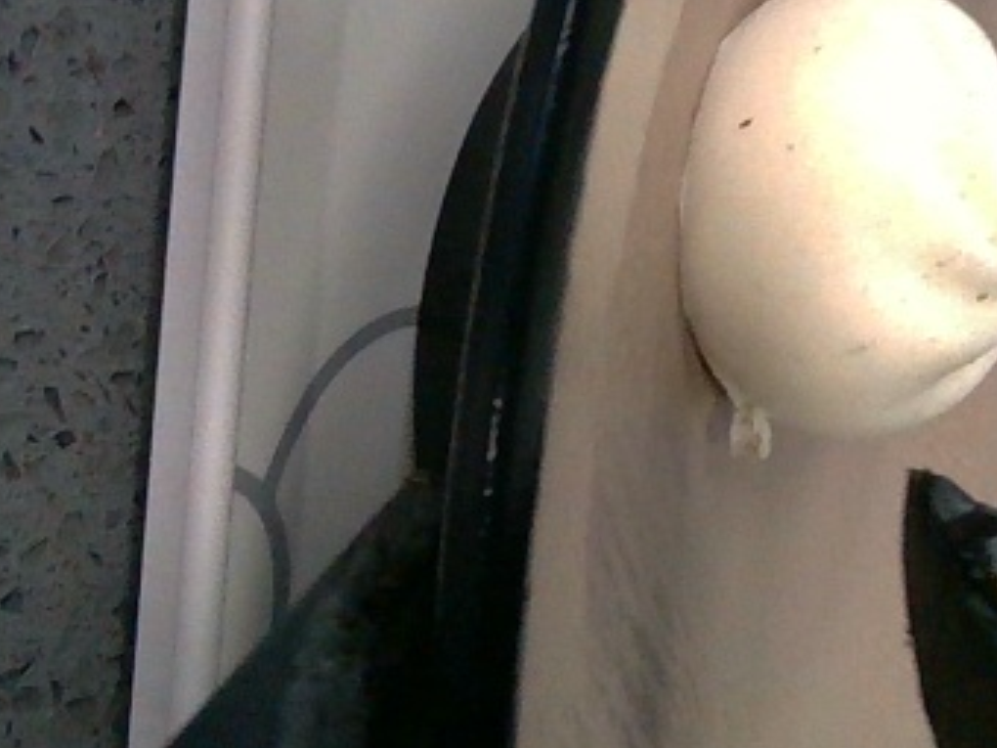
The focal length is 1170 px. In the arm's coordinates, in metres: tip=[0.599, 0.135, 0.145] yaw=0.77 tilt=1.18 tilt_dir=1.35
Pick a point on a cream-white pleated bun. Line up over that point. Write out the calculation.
Cream-white pleated bun: pixel (872, 186)
Going straight down, the gripper lands at: (300, 466)
Offset right in the image ~ 0.034 m
Offset up in the image ~ 0.030 m
Image right, in the arm's axes = (cos(yaw), sin(yaw)) = (cos(0.77), sin(0.77)) = (0.718, 0.696)
Image up, in the arm's axes = (-sin(yaw), cos(yaw)) = (-0.696, 0.718)
Move = offset right * image right + offset up * image up = 0.034 * (0.718, 0.696) + 0.030 * (-0.696, 0.718) = (0.004, 0.045) m
New position = tip + move = (0.599, 0.135) + (0.004, 0.045) = (0.603, 0.180) m
Length of the move = sqrt(0.004**2 + 0.045**2) = 0.045 m
Lined up before the move (within 0.02 m)? 0.045 >= 0.02, so no
